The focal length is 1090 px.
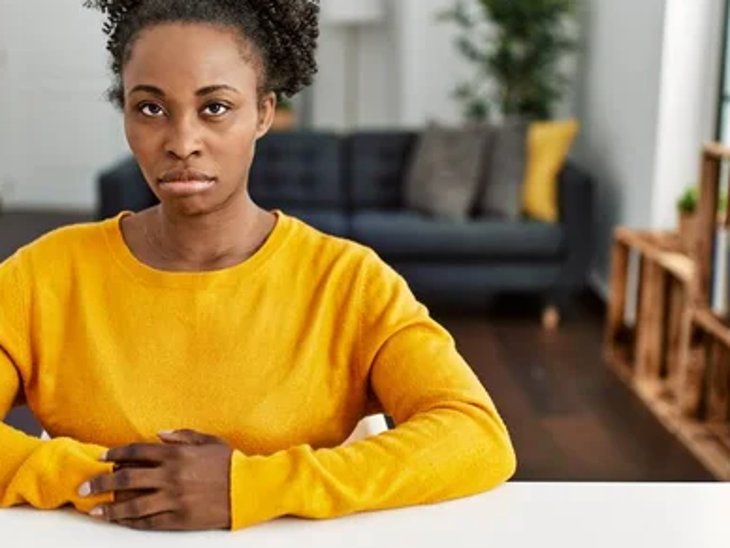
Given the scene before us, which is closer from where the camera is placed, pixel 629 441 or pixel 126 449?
pixel 126 449

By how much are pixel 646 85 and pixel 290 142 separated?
1599 millimetres

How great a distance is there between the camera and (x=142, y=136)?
1173 millimetres

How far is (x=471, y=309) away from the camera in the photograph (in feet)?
16.2

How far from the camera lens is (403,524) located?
1.04 meters

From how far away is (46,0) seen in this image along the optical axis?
7205 mm

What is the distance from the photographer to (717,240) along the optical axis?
3225 millimetres

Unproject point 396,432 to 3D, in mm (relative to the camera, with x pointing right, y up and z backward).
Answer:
(32, -163, -1130)

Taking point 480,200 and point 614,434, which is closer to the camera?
point 614,434

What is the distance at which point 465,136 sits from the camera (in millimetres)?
4825

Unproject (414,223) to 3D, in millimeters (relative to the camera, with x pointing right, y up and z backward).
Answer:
(210, 214, -4606)

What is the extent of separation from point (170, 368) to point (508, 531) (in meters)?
0.45

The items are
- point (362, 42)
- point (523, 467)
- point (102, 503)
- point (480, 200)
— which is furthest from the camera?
point (362, 42)

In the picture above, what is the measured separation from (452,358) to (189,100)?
0.41 m

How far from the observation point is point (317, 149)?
499cm

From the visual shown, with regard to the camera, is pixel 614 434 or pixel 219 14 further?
pixel 614 434

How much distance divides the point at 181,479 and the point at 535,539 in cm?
33

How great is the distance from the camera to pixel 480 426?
116 cm

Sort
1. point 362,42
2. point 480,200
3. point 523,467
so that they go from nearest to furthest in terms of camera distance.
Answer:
point 523,467 < point 480,200 < point 362,42

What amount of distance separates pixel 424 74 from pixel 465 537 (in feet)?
16.8

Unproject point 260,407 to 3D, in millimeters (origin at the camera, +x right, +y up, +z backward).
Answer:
(-120, -154, -1260)

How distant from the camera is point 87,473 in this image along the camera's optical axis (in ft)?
3.45

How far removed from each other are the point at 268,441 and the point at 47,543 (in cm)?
32
